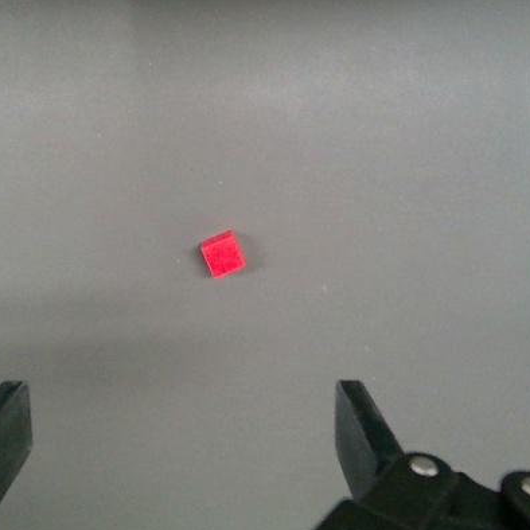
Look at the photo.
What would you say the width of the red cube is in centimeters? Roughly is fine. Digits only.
4

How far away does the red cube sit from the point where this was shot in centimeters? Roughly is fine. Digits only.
56

